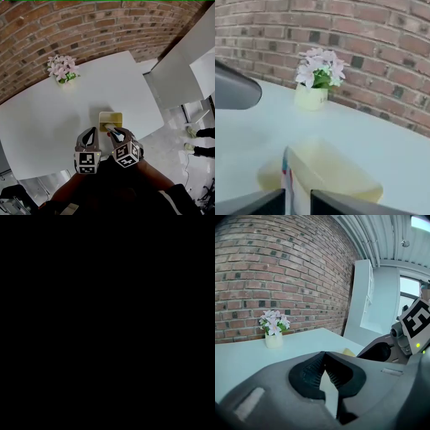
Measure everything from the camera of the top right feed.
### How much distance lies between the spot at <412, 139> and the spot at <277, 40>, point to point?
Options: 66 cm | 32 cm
66 cm

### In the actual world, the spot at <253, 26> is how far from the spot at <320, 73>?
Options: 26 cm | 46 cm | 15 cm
46 cm

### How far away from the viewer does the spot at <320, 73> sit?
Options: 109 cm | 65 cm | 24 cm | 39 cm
39 cm

